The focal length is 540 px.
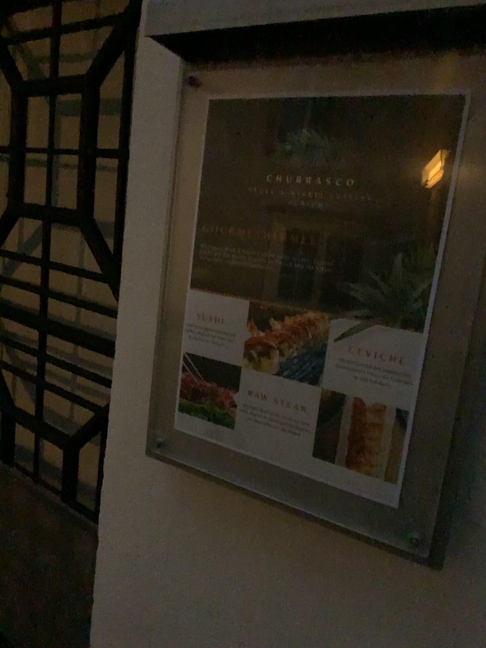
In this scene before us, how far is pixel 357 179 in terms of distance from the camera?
561 millimetres

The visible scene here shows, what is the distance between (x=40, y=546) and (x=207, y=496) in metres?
1.08

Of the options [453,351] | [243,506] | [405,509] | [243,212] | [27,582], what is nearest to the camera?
[453,351]

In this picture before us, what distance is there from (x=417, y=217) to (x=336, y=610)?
0.49 meters

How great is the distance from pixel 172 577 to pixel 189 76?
0.70m

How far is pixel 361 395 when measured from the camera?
1.89 ft

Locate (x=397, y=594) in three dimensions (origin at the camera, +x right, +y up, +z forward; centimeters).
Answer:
(18, -33, 63)

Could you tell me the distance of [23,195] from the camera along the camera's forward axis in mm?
1602

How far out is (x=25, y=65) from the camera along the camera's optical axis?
1.61m

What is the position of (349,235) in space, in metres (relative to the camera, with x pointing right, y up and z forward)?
(0.11, 0.09, 0.57)

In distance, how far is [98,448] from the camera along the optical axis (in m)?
1.62

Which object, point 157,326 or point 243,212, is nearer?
point 243,212

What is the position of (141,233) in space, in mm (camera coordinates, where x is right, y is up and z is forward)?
(-142, 119, 763)

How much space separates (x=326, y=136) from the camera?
22.6 inches

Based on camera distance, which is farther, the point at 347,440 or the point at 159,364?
the point at 159,364

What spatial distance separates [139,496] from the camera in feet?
2.64

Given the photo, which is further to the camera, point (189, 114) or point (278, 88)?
point (189, 114)

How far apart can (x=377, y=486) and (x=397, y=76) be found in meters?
0.43

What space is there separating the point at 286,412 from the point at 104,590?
485 mm

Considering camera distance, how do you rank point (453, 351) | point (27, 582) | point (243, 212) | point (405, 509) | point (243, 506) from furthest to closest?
point (27, 582) > point (243, 506) > point (243, 212) > point (405, 509) > point (453, 351)

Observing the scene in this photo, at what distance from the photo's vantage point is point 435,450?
55 centimetres

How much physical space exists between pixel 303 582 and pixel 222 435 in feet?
0.72

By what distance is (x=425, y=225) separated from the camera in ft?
1.73
